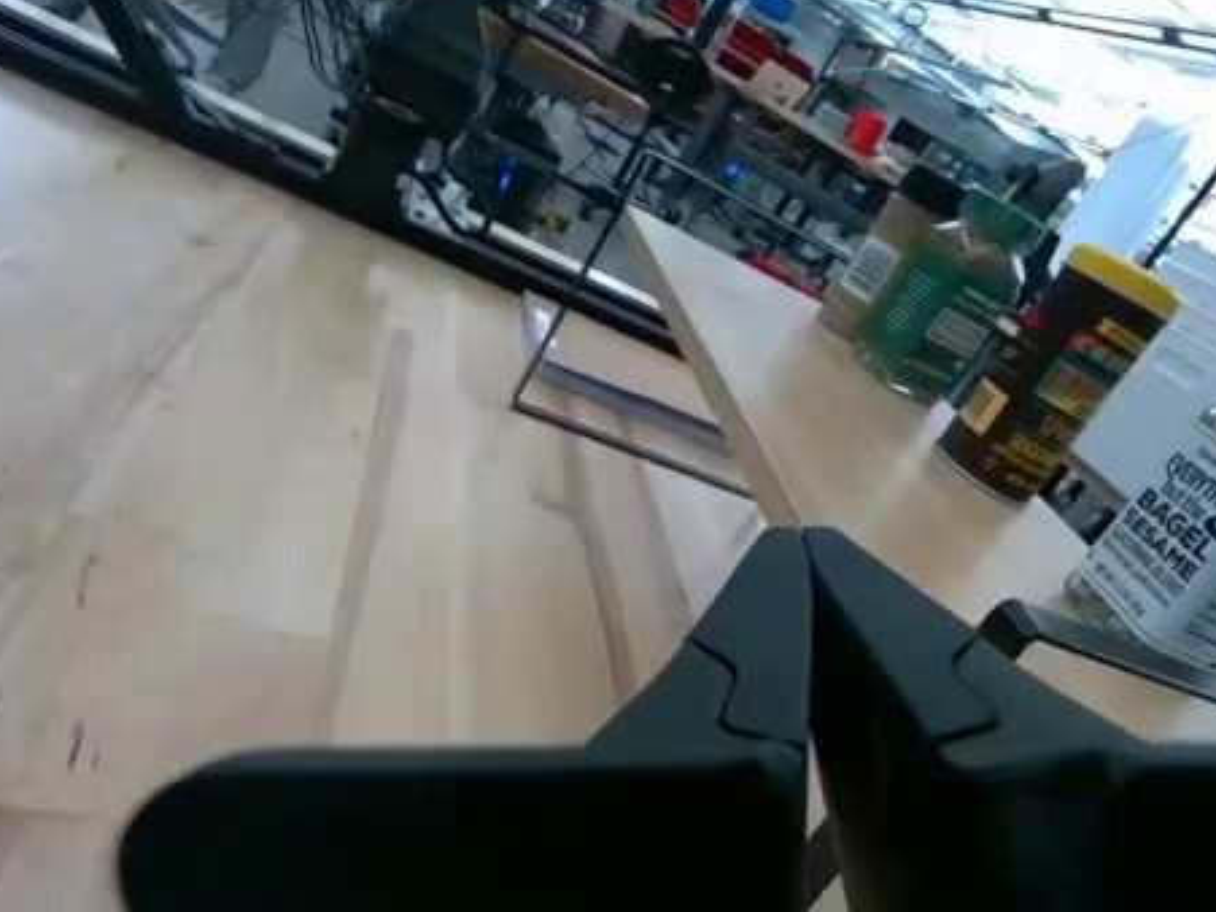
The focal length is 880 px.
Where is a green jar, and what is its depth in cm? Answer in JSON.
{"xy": [958, 287], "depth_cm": 44.1}
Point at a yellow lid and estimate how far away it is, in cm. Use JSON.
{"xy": [1096, 260], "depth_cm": 36.1}
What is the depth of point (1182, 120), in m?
4.64
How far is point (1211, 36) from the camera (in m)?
4.51
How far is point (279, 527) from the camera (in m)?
0.36
